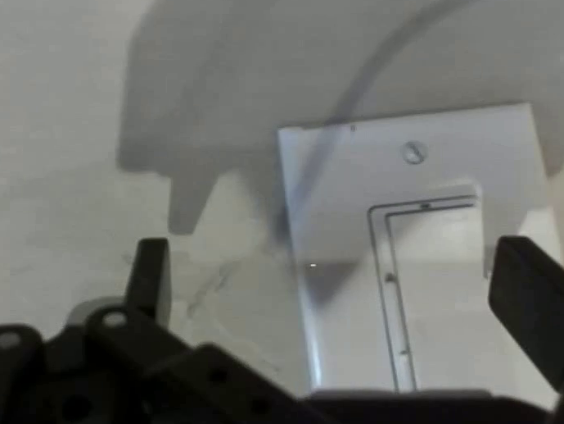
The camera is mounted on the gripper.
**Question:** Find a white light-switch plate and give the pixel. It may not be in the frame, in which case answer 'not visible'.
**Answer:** x=341, y=171

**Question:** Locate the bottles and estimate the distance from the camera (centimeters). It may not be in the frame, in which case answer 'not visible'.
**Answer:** not visible

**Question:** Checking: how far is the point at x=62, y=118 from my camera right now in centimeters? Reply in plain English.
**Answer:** I'd estimate 18.3 centimetres.

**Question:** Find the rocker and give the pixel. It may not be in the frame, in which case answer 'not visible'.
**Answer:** x=440, y=294

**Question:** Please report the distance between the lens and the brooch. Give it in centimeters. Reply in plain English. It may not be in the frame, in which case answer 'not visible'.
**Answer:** not visible

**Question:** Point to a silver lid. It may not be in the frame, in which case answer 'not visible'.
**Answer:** not visible

